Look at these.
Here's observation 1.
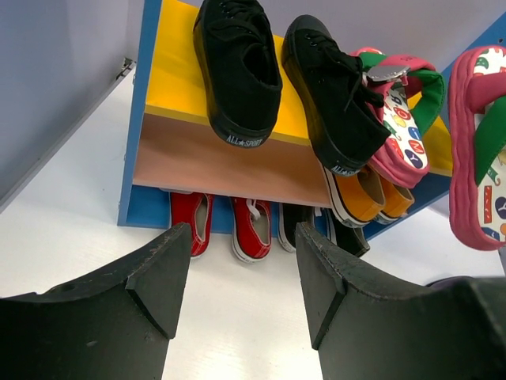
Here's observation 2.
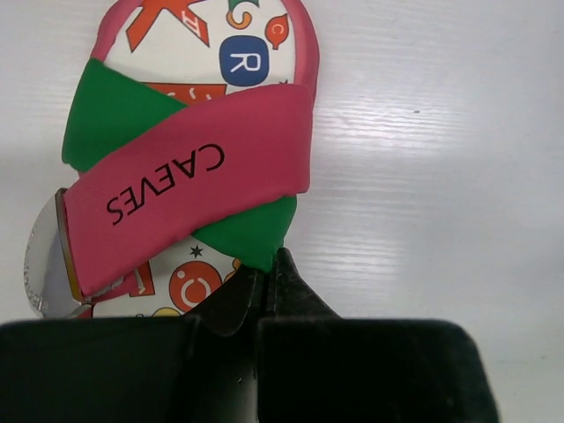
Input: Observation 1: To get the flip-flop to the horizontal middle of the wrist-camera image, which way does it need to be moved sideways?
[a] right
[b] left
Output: b
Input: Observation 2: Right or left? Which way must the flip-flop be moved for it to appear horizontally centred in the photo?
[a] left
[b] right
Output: b
